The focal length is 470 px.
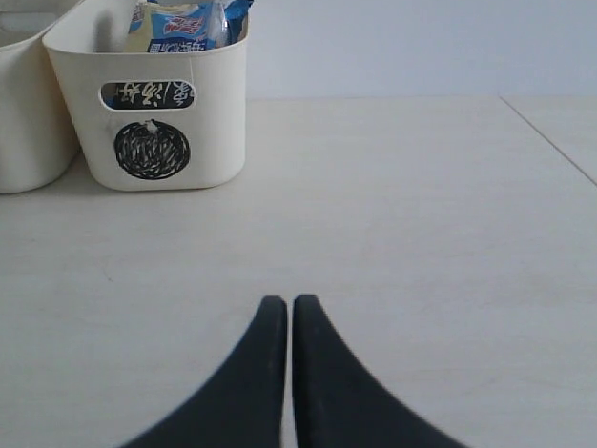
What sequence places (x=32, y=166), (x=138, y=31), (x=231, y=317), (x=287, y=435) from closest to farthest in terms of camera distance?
(x=287, y=435) → (x=231, y=317) → (x=32, y=166) → (x=138, y=31)

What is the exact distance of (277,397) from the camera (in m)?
0.08

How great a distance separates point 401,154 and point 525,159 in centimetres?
13.9

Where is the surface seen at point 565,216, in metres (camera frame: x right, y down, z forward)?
(0.249, -0.007, 0.445)

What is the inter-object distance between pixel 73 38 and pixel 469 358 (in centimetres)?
45.3

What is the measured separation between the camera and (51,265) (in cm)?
38.2

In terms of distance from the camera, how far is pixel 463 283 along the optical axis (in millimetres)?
373

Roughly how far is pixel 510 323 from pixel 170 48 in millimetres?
409

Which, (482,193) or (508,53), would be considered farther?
(508,53)

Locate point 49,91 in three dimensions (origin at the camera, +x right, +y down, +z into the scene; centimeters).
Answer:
(-22.9, -12.3, 43.0)

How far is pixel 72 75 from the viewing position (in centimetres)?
38.3

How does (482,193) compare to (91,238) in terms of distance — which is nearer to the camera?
(91,238)

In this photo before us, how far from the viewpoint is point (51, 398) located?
291 millimetres

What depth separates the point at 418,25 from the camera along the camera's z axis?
23.82 inches

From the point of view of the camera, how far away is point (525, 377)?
0.31 meters

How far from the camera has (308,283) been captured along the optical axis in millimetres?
369

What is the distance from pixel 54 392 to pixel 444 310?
266 millimetres

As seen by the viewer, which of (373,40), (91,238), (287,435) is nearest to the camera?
(287,435)

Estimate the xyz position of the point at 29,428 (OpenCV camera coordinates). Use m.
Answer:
(-0.155, 0.117, 0.276)

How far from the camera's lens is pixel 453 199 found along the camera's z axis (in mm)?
465

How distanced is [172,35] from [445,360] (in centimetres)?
40.5

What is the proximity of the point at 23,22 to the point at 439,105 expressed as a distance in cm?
54.7

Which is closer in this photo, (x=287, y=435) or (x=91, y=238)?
(x=287, y=435)
